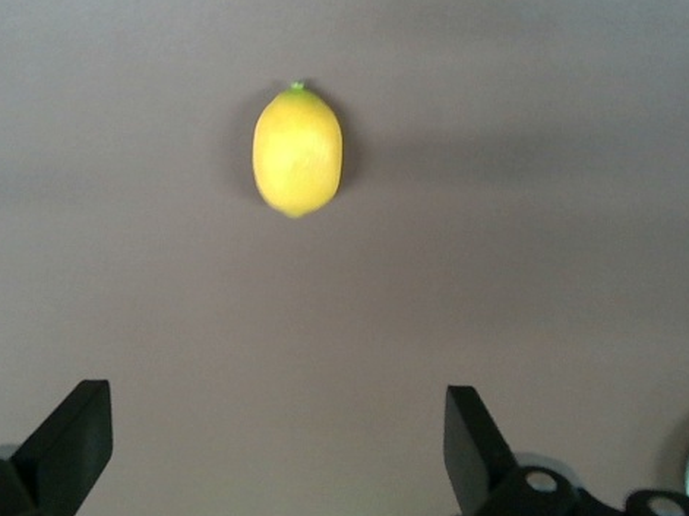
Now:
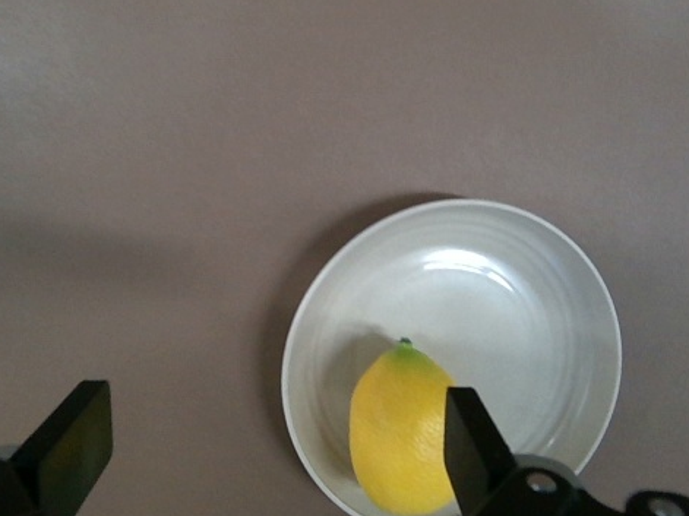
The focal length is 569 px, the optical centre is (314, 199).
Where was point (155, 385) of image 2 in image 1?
[650, 116]
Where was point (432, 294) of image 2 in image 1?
out of view
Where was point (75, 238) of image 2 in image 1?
[584, 19]
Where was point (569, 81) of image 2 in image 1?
out of view
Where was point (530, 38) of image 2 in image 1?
out of view
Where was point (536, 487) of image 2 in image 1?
on the gripper
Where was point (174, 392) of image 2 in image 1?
[665, 118]
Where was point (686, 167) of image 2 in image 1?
out of view
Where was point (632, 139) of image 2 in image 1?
out of view
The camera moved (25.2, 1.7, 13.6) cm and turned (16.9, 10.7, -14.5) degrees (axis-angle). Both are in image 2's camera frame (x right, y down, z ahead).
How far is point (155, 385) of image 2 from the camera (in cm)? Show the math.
In image 1: (650, 116)
Lens distortion: small
With the camera's turn undone = (650, 116) rotated by (-16.9, -10.7, 14.5) degrees = (514, 352)
Parallax in x = 514 - 155 = 359 px
Pixels from centre = 514 - 314 = 200 px
Depth = (focal length * move right - pixels from centre * move ahead) / parallax = (569 * 25.2 - 200 * 13.6) / 359 = (14338.8 - 2720) / 359 = 11618.8 / 359 = 32.4 cm
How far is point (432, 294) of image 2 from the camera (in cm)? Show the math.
In image 1: out of view, so can't triangulate
Estimated depth ≈ 32.8 cm
